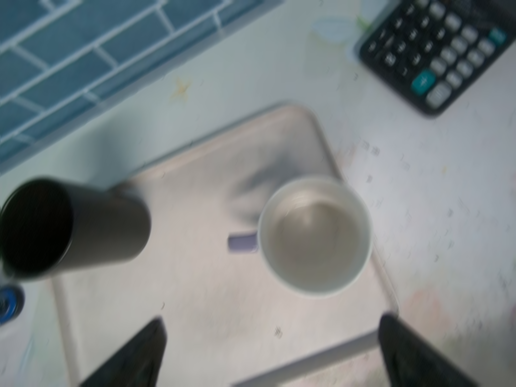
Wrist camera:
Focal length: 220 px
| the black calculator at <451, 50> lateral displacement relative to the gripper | Right: 20.3 centimeters |
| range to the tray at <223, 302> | 25.6 centimeters |
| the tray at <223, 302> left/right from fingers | Left: 5.3 centimeters |
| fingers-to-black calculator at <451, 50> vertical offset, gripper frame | Up: 12.0 centimeters |
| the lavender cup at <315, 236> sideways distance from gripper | Right: 5.4 centimeters |
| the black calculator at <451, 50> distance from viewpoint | 24.1 centimeters |
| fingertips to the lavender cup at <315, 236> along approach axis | 14.6 centimeters |
